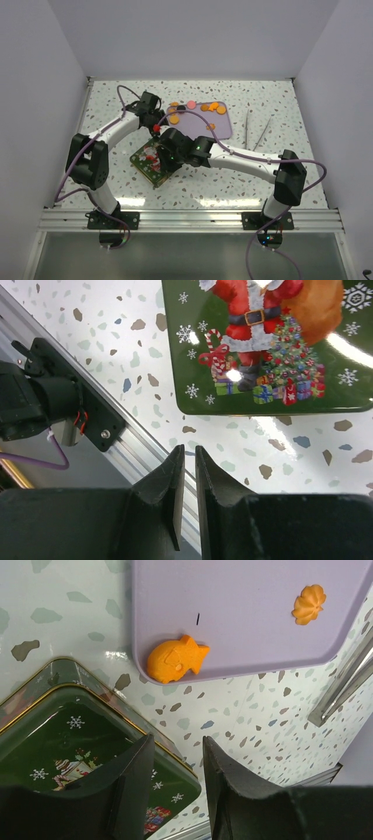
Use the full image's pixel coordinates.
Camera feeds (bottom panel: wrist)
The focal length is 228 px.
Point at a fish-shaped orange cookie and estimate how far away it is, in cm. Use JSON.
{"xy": [174, 661], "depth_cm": 18.9}
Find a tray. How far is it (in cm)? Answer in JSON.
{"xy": [244, 595], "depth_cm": 21.3}
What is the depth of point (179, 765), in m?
0.200
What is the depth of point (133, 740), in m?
0.157
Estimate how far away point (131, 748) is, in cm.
11.6
